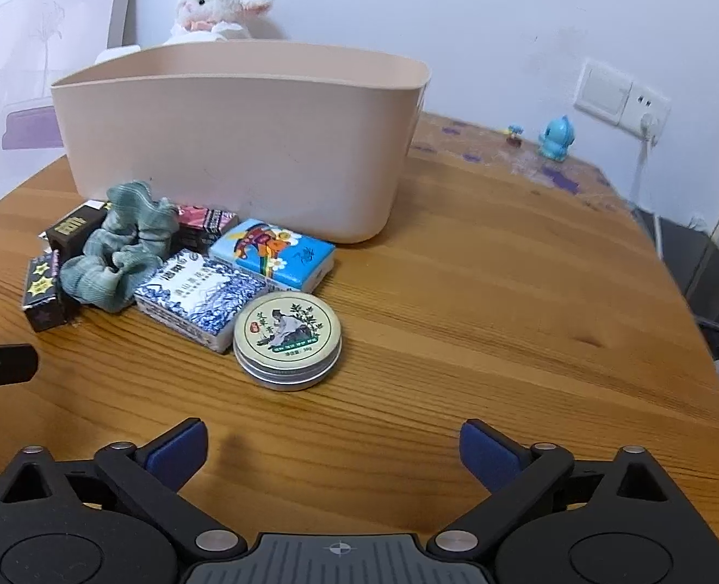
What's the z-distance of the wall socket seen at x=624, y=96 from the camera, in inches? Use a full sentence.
Looking through the camera, the wall socket seen at x=624, y=96 is about 20.0 in away.
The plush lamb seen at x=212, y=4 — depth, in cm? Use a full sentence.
From the viewpoint of this photo, the plush lamb seen at x=212, y=4 is 45.7 cm away.
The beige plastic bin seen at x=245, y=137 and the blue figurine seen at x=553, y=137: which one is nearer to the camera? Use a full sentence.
Of the beige plastic bin seen at x=245, y=137 and the blue figurine seen at x=553, y=137, the lower depth value goes to the beige plastic bin.
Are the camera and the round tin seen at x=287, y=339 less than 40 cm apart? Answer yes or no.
Yes
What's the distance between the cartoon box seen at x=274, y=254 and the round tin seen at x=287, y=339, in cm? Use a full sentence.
The estimated distance from the round tin seen at x=287, y=339 to the cartoon box seen at x=274, y=254 is 6.7 cm.
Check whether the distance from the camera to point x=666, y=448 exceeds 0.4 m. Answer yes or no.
No
